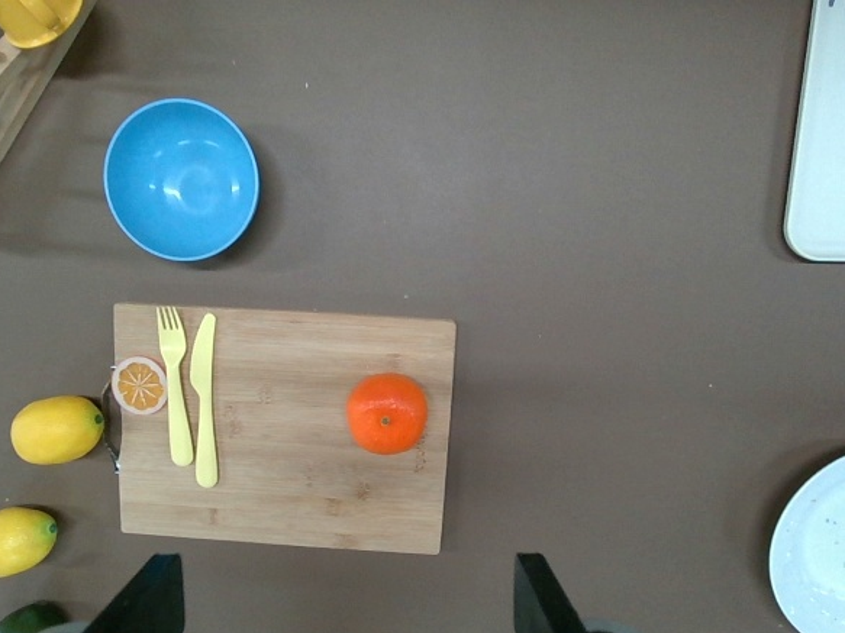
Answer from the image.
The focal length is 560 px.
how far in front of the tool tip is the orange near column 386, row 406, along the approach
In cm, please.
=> 32.1cm.
